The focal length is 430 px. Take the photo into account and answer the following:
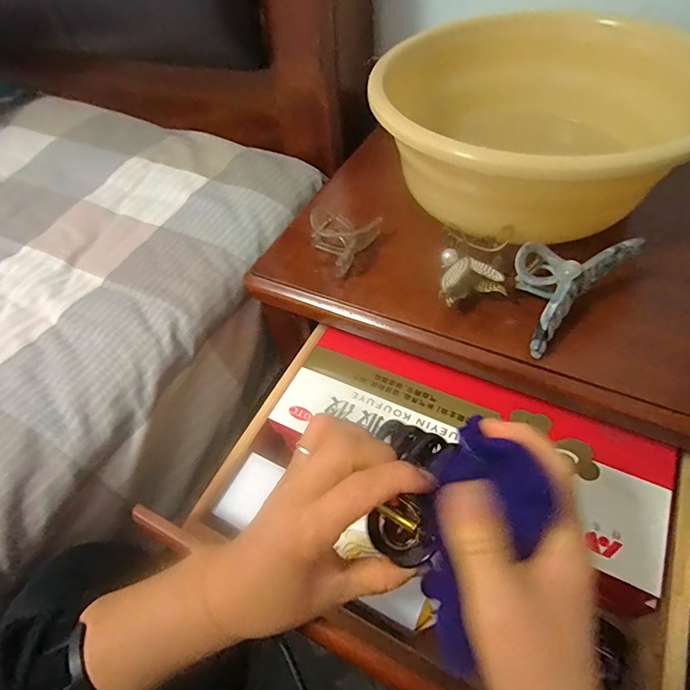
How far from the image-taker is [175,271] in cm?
48.7

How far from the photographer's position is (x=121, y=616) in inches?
9.25

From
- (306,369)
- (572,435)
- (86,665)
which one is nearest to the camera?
(86,665)

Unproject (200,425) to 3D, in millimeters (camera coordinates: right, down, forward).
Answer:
(-164, 91, 489)

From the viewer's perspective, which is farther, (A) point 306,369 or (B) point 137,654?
(A) point 306,369

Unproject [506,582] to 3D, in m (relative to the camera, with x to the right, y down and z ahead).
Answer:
(0.069, 0.102, 0.185)

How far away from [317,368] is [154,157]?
0.41m

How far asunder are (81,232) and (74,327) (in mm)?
163

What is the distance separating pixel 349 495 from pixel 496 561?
0.228 feet

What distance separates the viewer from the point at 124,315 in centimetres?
45.2

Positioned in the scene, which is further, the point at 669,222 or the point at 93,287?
the point at 93,287

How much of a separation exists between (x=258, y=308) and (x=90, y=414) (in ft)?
0.67

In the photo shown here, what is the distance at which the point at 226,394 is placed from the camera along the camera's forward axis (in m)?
0.51

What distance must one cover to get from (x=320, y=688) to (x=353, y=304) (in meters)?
0.34

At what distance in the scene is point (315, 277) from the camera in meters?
0.42

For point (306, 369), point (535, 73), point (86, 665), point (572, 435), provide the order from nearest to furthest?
point (86, 665)
point (572, 435)
point (306, 369)
point (535, 73)

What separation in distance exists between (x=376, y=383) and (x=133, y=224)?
0.37 meters

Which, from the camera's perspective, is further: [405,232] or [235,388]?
[235,388]

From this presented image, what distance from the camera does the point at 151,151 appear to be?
628 millimetres

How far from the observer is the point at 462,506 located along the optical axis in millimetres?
187

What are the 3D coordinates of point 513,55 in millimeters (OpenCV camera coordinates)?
(185, -318, 481)

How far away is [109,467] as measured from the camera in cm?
40.1

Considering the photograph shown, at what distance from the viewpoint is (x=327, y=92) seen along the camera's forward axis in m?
0.57
